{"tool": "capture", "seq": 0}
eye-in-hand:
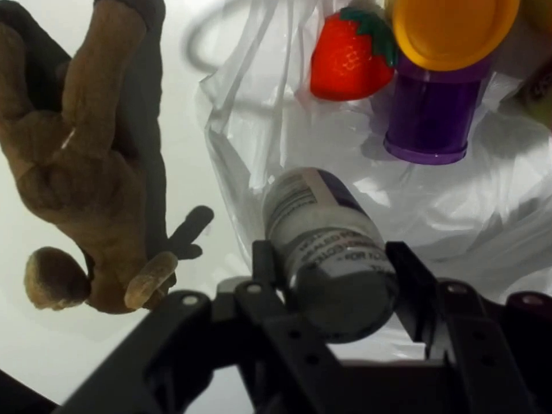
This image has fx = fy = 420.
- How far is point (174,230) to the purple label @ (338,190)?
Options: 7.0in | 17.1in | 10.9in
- 7.0in
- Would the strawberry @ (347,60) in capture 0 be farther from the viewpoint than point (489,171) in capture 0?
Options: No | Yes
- No
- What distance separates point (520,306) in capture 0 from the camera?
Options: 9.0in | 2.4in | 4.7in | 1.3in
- 4.7in
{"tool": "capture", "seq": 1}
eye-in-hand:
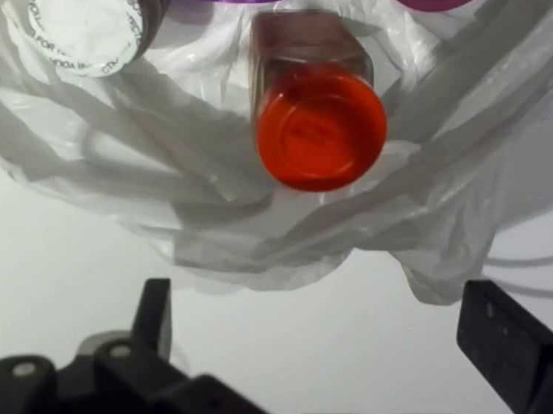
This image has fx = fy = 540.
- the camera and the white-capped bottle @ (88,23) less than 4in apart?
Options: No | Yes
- No
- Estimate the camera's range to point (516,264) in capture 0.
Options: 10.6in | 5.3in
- 10.6in
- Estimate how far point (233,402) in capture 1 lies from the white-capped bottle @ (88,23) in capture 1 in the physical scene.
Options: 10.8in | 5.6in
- 5.6in
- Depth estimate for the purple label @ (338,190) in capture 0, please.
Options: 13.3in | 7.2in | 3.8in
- 7.2in
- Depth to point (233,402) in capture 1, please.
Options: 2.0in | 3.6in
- 3.6in
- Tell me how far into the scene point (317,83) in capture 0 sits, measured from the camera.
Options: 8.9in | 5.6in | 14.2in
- 8.9in
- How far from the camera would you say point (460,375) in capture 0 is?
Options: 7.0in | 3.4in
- 3.4in
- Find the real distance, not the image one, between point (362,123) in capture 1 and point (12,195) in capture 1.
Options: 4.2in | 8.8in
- 8.8in
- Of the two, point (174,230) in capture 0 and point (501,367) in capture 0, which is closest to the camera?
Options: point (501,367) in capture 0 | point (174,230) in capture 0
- point (501,367) in capture 0
